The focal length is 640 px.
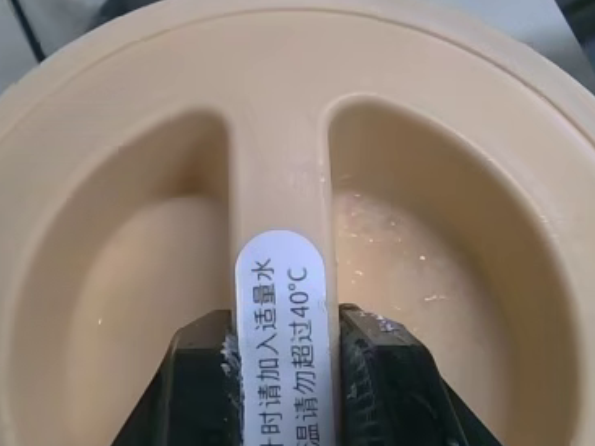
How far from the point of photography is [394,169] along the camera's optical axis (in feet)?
0.393

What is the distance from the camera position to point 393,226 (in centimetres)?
12.1

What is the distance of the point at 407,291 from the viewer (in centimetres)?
11.7

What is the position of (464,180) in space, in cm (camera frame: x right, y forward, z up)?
(2.9, 11.6, 0.7)

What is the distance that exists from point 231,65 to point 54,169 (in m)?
0.035

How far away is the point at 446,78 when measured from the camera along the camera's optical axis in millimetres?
118

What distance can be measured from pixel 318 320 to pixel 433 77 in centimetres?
5.1

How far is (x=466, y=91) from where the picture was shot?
0.386 feet

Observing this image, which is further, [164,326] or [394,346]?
[164,326]

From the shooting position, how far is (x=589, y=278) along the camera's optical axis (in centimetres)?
10.6

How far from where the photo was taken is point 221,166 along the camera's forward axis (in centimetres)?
11.3

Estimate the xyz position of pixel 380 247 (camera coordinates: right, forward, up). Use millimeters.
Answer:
(15, 119, -5)

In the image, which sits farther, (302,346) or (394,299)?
(394,299)

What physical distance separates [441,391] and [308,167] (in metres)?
0.045

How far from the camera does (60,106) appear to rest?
0.110m

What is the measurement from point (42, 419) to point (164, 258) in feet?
0.115

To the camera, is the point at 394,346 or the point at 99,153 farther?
the point at 99,153

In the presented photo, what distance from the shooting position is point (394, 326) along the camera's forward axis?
0.091 m

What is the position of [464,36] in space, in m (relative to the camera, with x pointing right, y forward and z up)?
(0.030, 0.122, 0.033)

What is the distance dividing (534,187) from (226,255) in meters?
0.053

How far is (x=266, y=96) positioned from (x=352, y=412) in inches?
2.18
